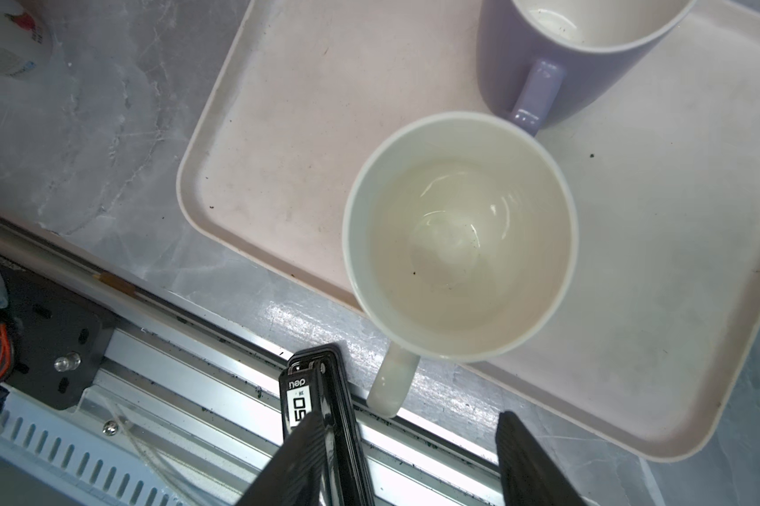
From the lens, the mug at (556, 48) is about 121 millimetres away.
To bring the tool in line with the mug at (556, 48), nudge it right.
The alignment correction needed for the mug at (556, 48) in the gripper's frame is 59 millimetres right and 104 millimetres up.
